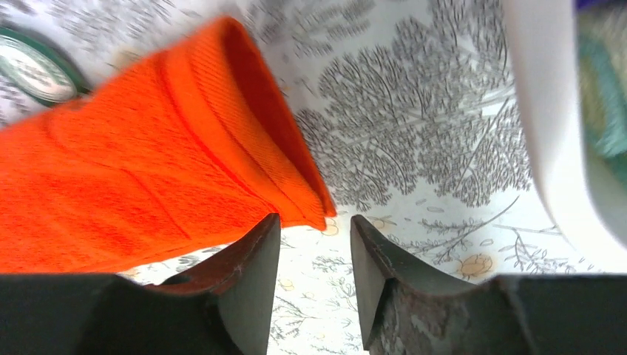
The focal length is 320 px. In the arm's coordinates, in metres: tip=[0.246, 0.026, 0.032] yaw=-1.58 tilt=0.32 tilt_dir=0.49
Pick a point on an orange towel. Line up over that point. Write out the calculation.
Orange towel: at (146, 170)
Going straight down, the gripper lands at: (324, 179)
Offset right in the image ≈ -0.097 m
Offset up in the image ≈ 0.005 m
Image right, in the arm's axes = (cos(yaw), sin(yaw)) = (cos(-1.58), sin(-1.58)) = (-0.009, -1.000)
Image up, in the arm's axes = (-sin(yaw), cos(yaw)) = (1.000, -0.009)
Move = offset right × image right + offset up × image up = -0.097 × (-0.009, -1.000) + 0.005 × (1.000, -0.009) = (0.006, 0.097) m
Goal = tip + move = (0.246, 0.026) + (0.006, 0.097) = (0.252, 0.123) m
Length of the move = √(0.006² + 0.097²) = 0.097 m
Lined up to begin with (within 0.02 m)? 0.097 ≥ 0.02, so no
